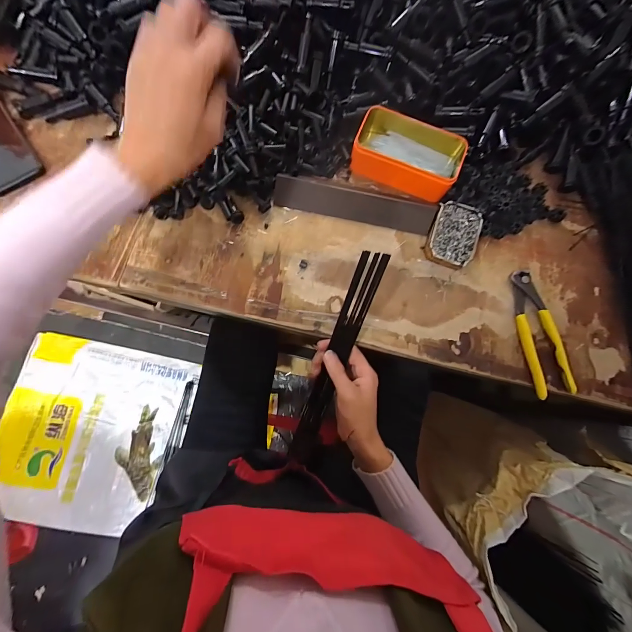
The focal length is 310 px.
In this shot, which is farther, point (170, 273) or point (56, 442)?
point (56, 442)

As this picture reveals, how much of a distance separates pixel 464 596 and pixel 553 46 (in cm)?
63.9

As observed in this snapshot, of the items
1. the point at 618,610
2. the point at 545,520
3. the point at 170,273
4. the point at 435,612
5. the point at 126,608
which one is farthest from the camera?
the point at 545,520

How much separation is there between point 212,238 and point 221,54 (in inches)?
8.16

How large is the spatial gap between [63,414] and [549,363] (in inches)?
51.66

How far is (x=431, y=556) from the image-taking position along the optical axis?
0.285 meters

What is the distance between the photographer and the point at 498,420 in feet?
1.943

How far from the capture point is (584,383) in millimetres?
398

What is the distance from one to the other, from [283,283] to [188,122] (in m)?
0.205

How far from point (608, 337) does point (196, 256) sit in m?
0.557

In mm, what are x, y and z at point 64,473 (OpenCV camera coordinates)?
(-786, 493, 975)

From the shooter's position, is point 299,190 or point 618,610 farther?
point 618,610

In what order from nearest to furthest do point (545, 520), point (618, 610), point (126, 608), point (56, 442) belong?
point (126, 608), point (618, 610), point (545, 520), point (56, 442)

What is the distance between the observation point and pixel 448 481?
1.831ft

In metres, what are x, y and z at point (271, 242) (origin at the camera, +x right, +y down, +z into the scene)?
(-0.061, -0.100, 0.423)

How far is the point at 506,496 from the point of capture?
45.3 centimetres

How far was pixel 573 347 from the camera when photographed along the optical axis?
409mm

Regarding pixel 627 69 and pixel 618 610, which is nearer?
pixel 627 69

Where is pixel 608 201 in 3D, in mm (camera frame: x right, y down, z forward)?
(411, -161, 438)

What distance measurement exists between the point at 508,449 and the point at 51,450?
127.2cm

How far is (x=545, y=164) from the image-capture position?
45.6 cm

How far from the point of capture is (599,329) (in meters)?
0.417

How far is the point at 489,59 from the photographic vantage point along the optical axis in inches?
16.20
